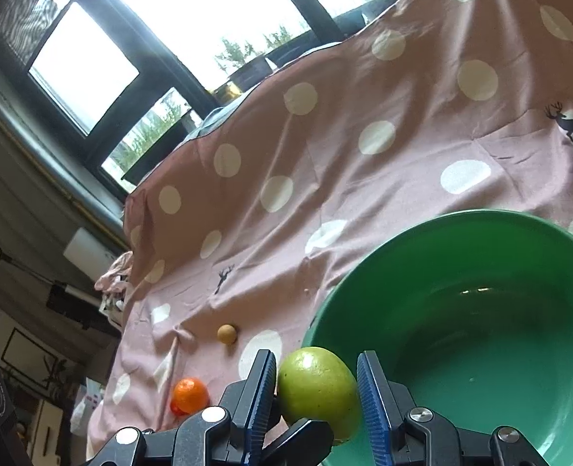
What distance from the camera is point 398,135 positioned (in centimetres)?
43.1

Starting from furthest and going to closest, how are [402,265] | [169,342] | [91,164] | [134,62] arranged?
[91,164] → [134,62] → [169,342] → [402,265]

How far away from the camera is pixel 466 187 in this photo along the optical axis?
0.30 meters

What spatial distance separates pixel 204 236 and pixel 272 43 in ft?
3.09

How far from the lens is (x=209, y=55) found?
1.12 meters

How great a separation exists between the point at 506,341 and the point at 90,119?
1643 mm

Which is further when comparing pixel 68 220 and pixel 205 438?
pixel 68 220

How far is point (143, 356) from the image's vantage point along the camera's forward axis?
49.6 centimetres

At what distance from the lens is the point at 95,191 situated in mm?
1263

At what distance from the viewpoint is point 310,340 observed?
194 mm

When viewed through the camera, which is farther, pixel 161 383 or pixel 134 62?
pixel 134 62

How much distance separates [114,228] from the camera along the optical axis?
1.21 meters

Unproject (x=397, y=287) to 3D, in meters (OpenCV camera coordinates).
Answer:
(0.088, 0.042, 0.224)

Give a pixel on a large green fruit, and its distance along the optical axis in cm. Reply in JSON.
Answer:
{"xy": [319, 394], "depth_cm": 9.6}

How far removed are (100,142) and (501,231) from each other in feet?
5.08

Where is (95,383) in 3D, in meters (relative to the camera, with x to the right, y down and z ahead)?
(-0.791, 0.550, 0.904)

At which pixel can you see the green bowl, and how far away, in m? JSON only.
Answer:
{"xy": [464, 217], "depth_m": 0.188}

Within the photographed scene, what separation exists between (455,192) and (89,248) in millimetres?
1330

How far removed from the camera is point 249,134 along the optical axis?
1.924 ft
